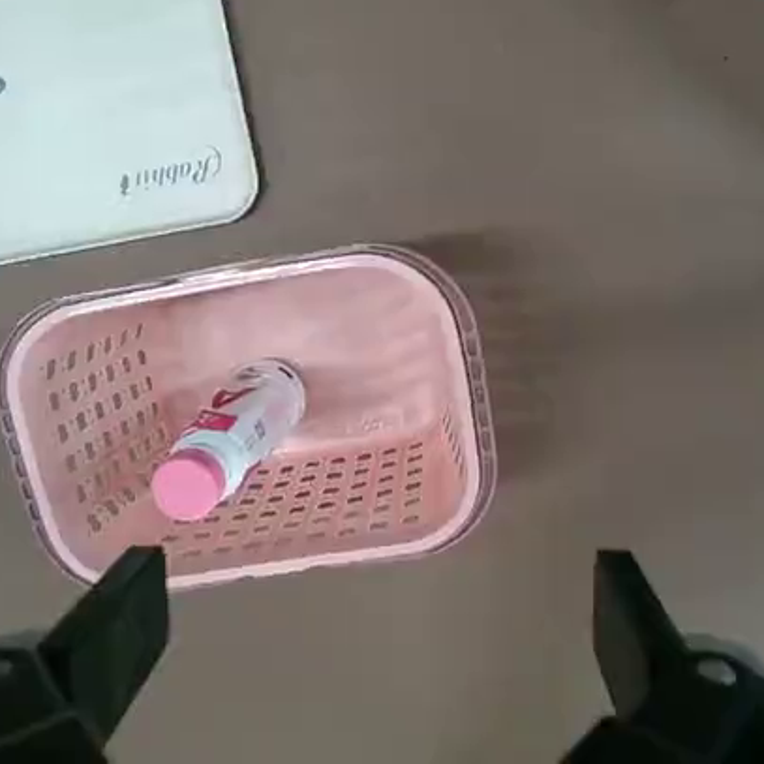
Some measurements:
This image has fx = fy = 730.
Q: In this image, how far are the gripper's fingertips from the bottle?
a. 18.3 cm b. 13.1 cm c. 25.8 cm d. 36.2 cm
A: d. 36.2 cm
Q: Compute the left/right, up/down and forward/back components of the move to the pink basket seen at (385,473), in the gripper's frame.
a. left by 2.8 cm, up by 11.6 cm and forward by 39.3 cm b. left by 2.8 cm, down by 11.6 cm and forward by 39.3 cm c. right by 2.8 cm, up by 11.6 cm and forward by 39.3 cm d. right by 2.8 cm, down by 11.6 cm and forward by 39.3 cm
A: b. left by 2.8 cm, down by 11.6 cm and forward by 39.3 cm
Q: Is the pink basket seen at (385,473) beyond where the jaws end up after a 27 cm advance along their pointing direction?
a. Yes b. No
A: a. Yes
